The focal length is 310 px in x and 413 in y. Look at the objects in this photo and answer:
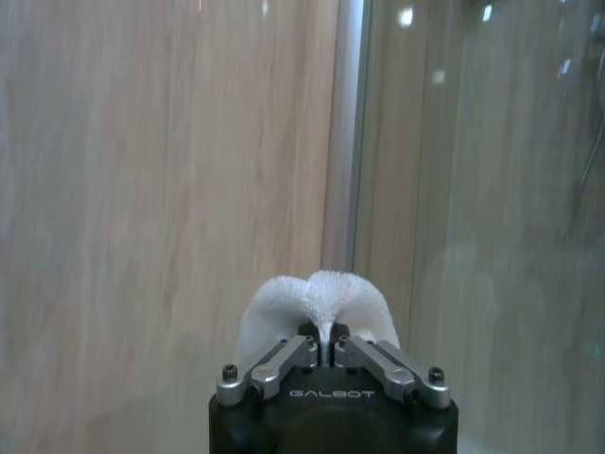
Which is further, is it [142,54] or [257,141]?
[257,141]

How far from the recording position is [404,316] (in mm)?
399

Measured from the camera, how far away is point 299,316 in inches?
7.72

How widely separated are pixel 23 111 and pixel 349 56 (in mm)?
388

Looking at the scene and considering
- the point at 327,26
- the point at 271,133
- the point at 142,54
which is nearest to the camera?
the point at 142,54

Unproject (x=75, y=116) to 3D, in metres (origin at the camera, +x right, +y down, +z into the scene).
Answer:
(-0.163, -0.059, 0.214)

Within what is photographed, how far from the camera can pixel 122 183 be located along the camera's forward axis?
241 millimetres

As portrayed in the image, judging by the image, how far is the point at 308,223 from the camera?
43.2 cm

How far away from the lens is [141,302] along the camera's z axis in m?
0.258

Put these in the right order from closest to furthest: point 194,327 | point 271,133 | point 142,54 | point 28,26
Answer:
point 28,26 < point 142,54 < point 194,327 < point 271,133

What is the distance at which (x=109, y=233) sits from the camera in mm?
235

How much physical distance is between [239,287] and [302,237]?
112 millimetres

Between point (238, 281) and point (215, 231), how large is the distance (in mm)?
53

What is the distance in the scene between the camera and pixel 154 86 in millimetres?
254

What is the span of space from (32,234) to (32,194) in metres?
0.020

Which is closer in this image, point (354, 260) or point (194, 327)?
point (194, 327)

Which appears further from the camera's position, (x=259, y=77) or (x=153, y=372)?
(x=259, y=77)

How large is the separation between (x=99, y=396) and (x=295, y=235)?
24.5 centimetres

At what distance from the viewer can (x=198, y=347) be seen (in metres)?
0.306

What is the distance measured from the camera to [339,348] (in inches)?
6.76

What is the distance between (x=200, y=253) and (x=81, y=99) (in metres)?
0.133

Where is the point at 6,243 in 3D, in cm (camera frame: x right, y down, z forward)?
(-18.9, 0.7, 19.1)

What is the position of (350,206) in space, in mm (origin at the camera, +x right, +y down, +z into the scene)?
(63, -26, 458)
